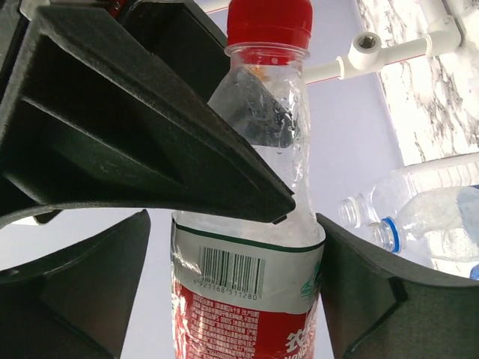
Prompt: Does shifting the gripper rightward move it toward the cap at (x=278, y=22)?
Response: yep

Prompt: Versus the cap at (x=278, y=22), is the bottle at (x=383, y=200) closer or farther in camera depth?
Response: farther

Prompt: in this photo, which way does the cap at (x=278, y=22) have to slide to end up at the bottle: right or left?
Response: right

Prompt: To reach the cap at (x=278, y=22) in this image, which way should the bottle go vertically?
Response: up

